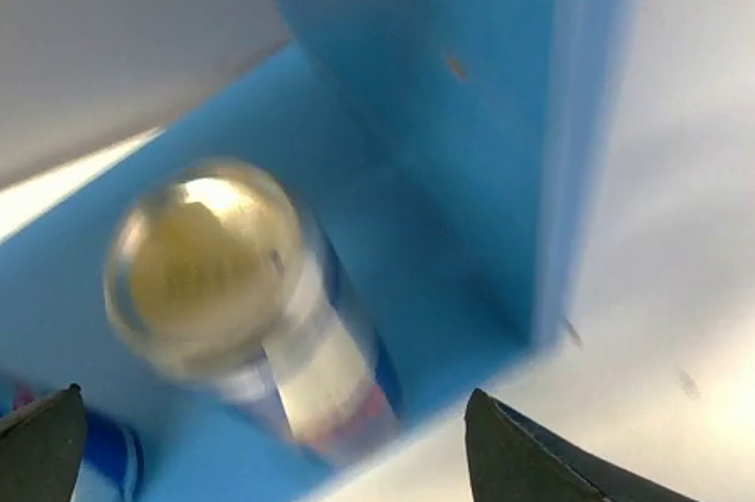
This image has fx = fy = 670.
the gripped can at 226,284 broader than 4 inches Answer: No.
Tell me the distance from the viewpoint to the gripped can at 226,284. A rough figure will do. Say it as you would aloud. Answer: Six inches.
